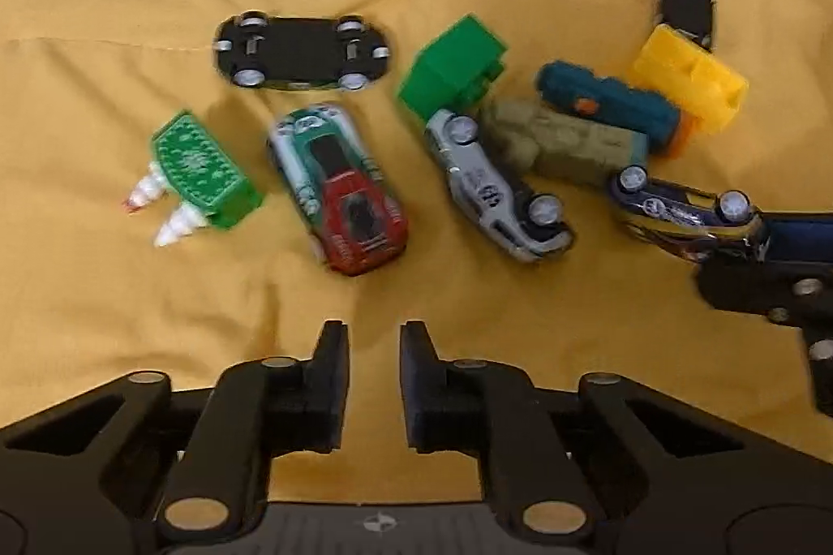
A vertical line sweeps across the photo from left to right. Which does it reach last, the black toy car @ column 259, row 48 or the green block @ column 452, row 74? Answer in JSON.

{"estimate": "the green block"}

Compared with panning left, does panning the camera right carry less or more chance of the black toy car blocking the middle of the view? Answer in JSON.

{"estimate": "less"}

